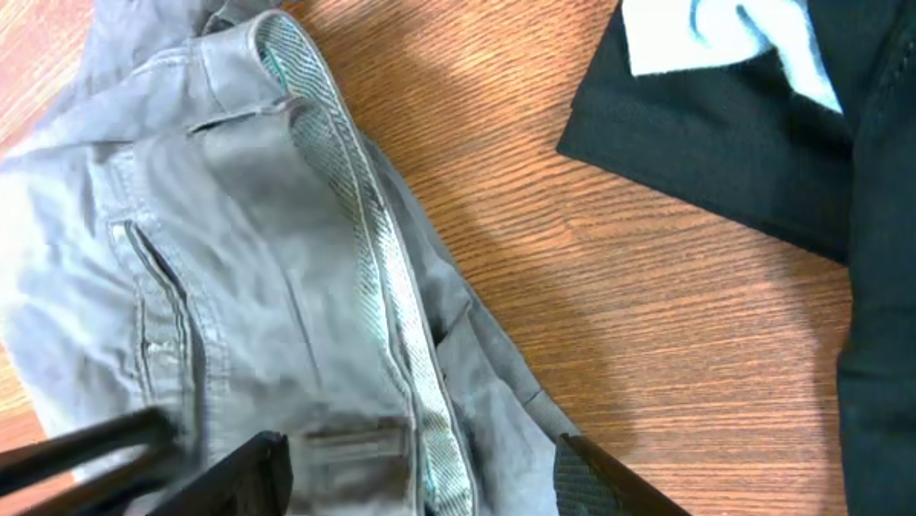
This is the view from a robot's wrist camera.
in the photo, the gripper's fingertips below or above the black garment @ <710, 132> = below
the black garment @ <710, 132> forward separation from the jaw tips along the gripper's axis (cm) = 8.2
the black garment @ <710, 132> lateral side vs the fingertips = right
